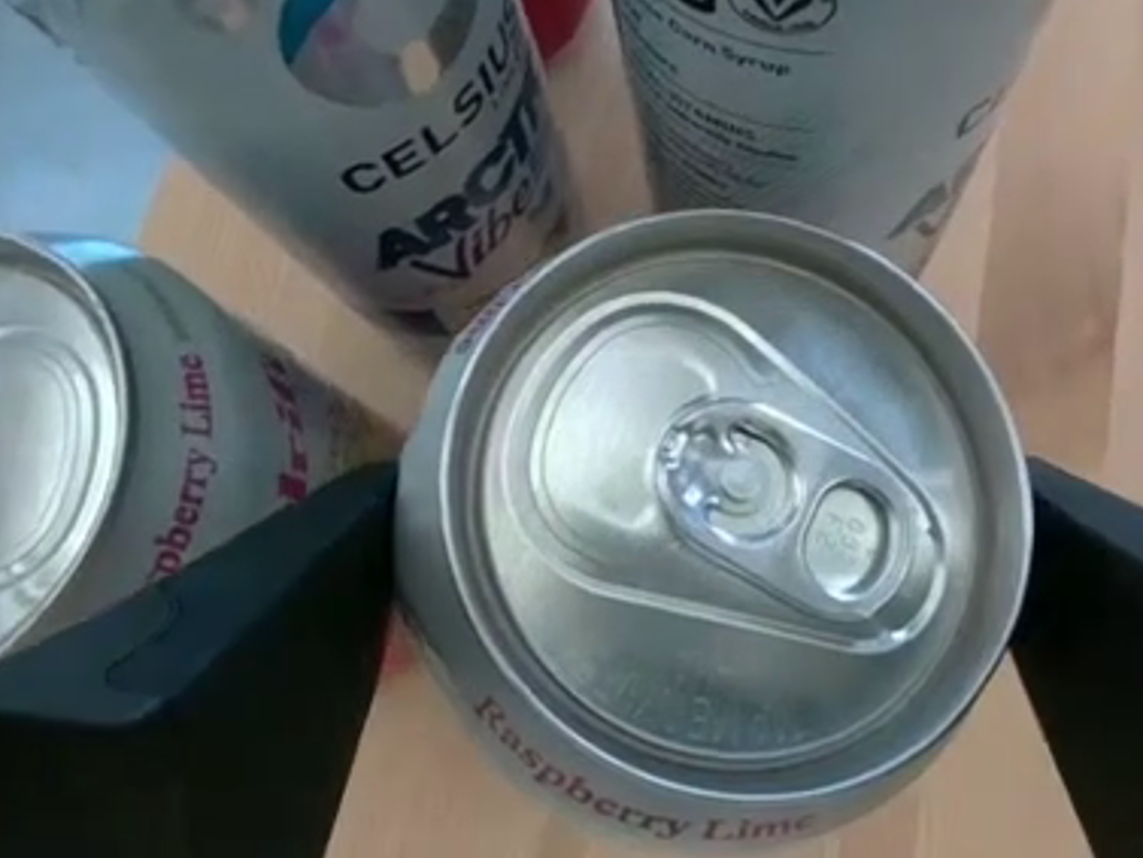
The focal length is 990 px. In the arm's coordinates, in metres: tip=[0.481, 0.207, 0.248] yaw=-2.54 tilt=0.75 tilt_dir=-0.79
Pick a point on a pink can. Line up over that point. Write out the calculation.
Pink can: pixel (710, 501)
Where the gripper would land: (672, 500)
Offset right in the image ~ 0.005 m
Offset up in the image ~ -0.005 m
Image right, in the arm's axes = (cos(yaw), sin(yaw)) = (cos(-2.54), sin(-2.54)) = (-0.824, -0.566)
Image up, in the arm's axes = (-sin(yaw), cos(yaw)) = (0.566, -0.824)
Move = offset right * image right + offset up * image up = 0.005 * (-0.824, -0.566) + (-0.005) * (0.566, -0.824) = (-0.007, 0.001) m
New position = tip + move = (0.481, 0.207) + (-0.007, 0.001) = (0.474, 0.208) m
Distance to move = sqrt((-0.007)**2 + 0.001**2) = 0.007 m
Lined up to begin with (within 0.02 m)? 0.007 < 0.02, so yes
